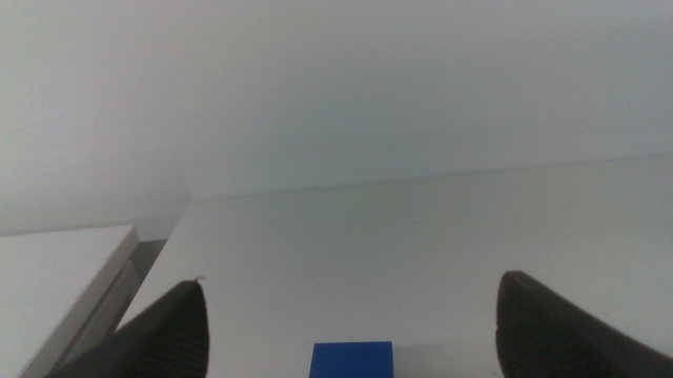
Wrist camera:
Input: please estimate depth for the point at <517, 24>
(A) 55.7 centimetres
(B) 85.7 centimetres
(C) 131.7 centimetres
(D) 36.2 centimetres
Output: A
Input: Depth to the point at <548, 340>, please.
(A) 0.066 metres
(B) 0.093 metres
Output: B
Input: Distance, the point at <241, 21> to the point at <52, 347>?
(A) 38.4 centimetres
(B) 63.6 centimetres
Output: A
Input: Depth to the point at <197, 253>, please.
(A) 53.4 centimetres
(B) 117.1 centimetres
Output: A
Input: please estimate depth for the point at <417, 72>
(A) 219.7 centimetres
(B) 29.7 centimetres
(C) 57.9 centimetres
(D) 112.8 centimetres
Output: C
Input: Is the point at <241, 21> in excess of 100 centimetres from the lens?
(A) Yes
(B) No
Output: B
